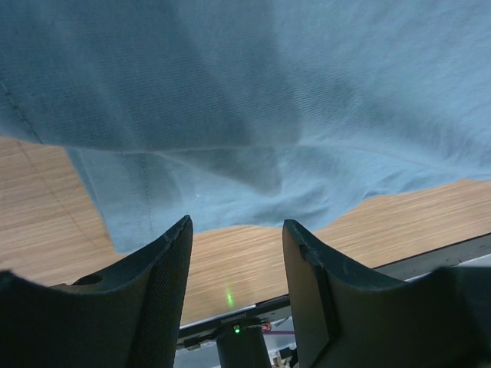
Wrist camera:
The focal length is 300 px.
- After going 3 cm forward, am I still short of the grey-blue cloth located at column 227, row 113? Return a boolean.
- False
